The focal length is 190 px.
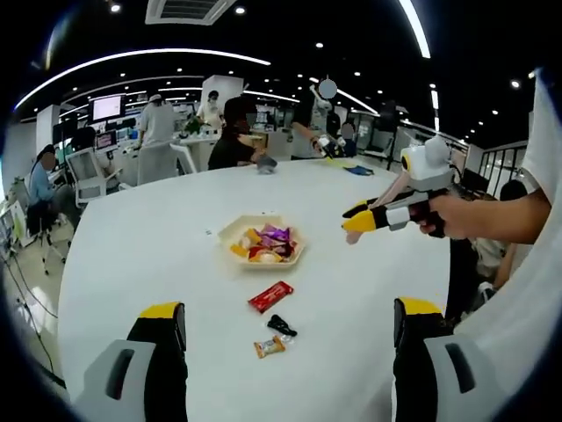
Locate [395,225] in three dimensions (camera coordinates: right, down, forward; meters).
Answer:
(0.150, 0.013, 0.224)

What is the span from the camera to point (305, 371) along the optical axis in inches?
7.80

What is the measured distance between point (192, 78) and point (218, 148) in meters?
5.434

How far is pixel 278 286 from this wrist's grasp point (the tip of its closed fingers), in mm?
224

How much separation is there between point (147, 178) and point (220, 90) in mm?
4795

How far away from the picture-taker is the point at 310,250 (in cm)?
46.2

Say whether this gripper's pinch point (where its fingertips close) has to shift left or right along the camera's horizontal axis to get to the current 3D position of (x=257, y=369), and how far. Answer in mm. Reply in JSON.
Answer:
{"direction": "left", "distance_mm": 38}

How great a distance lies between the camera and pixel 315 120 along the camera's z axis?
4.598ft

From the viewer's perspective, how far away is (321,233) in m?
0.534

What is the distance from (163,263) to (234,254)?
0.171m

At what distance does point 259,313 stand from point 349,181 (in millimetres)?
970

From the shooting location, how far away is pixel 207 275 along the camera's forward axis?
13.55 inches

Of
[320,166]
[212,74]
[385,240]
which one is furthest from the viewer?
[212,74]

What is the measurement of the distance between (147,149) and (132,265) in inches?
47.20

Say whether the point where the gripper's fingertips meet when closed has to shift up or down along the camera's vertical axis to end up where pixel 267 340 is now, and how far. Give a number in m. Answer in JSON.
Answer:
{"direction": "down", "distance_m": 0.142}

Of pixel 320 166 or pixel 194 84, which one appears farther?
pixel 194 84

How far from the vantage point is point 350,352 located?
0.741 ft

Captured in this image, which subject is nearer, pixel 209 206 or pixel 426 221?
pixel 426 221

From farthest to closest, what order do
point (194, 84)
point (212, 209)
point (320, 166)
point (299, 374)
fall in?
point (194, 84) > point (320, 166) > point (212, 209) > point (299, 374)

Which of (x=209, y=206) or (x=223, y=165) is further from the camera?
(x=223, y=165)

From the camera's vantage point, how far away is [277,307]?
0.993 ft

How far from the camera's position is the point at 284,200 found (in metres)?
0.714

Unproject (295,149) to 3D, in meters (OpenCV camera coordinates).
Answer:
(0.084, -0.600, 1.603)

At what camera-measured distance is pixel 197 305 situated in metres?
0.276

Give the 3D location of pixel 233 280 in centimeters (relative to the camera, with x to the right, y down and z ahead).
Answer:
(-10.6, 12.8, 34.7)

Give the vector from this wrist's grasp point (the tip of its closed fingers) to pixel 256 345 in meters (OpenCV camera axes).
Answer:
(-0.041, 0.143, 0.104)

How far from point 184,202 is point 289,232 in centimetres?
41.4
